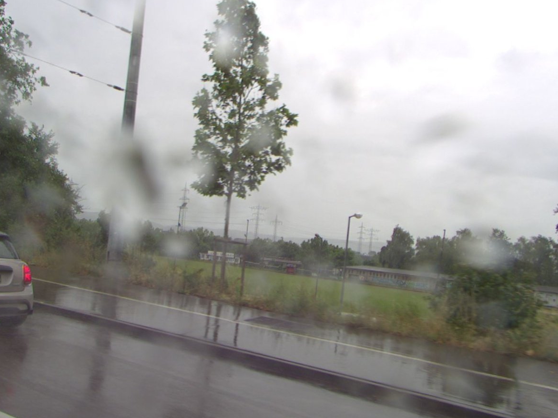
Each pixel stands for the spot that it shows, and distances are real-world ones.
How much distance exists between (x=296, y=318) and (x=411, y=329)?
2.48m

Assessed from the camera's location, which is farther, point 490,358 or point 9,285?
point 490,358

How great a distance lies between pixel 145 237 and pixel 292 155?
40.4ft

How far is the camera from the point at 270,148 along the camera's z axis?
12279 millimetres

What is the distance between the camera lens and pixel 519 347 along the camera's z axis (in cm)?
921

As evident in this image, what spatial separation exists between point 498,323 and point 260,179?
6.92 meters

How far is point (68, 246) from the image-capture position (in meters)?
16.3

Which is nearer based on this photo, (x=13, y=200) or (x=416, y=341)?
(x=416, y=341)

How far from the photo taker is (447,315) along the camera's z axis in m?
10.2

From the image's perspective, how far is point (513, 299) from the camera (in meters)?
10.3

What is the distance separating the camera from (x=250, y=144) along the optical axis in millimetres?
12244

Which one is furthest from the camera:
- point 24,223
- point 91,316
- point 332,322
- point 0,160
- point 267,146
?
point 0,160

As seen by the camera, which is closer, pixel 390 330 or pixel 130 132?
pixel 390 330

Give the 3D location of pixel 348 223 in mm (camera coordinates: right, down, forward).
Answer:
(3029, 661, 21368)

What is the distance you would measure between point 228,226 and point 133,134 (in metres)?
4.57

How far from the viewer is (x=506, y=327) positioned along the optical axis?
999 cm

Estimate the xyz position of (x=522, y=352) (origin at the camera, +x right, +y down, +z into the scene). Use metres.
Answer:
(4.66, 2.66, 9.36)

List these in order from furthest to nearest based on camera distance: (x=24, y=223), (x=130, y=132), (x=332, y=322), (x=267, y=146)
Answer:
(x=24, y=223) → (x=130, y=132) → (x=267, y=146) → (x=332, y=322)

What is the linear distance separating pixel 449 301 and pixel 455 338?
121 cm

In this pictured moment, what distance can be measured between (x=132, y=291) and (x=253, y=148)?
210 inches

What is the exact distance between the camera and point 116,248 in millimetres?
14376

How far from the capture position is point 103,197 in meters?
14.4

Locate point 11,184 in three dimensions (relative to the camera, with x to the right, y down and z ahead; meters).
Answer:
(-10.33, -0.91, 17.37)
